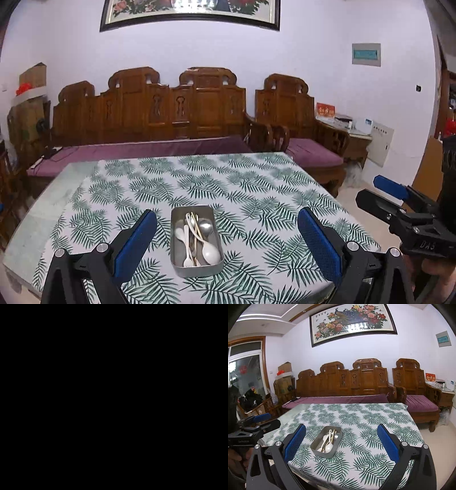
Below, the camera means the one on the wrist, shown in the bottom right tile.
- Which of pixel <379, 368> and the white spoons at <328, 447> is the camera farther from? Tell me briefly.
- I think pixel <379, 368>.
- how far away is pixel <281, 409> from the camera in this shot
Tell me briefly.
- 1.70 meters, roughly.
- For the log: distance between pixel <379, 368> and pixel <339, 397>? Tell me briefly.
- My estimate is 0.90 meters.
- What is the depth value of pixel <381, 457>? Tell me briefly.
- Estimated at 0.33 meters.
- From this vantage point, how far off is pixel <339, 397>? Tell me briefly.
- I'd say 1.59 meters.
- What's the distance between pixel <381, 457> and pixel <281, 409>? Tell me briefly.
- That's roughly 2.12 meters.
